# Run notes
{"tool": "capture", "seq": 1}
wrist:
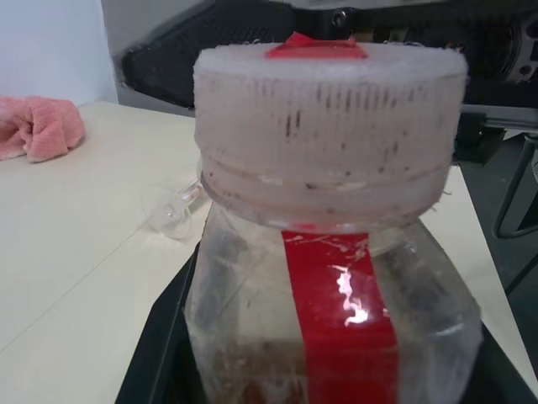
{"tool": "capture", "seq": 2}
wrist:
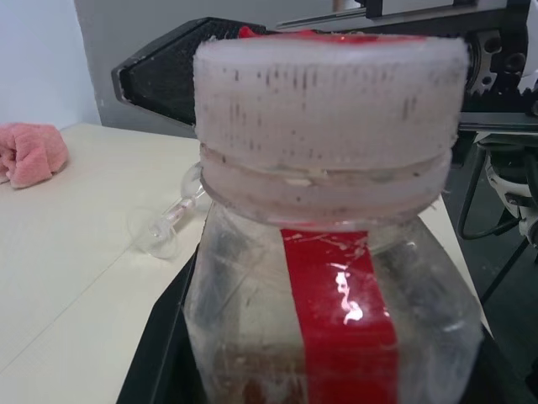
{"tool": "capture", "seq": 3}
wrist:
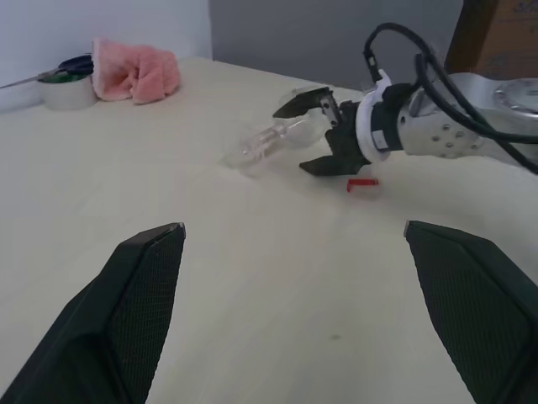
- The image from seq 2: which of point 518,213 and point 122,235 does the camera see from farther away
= point 122,235
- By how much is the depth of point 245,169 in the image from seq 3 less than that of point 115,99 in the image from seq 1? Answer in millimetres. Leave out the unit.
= 420
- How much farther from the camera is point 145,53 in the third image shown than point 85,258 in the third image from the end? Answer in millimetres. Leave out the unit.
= 220
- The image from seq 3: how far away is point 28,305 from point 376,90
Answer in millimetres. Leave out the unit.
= 342
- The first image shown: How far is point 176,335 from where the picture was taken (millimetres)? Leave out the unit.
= 61
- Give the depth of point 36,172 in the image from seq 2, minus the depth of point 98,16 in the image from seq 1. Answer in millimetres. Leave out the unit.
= -225
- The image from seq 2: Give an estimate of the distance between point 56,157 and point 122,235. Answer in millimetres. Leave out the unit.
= 242
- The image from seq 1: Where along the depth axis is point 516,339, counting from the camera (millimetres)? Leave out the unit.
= 279
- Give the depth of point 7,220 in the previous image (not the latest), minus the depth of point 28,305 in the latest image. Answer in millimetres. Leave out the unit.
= 182
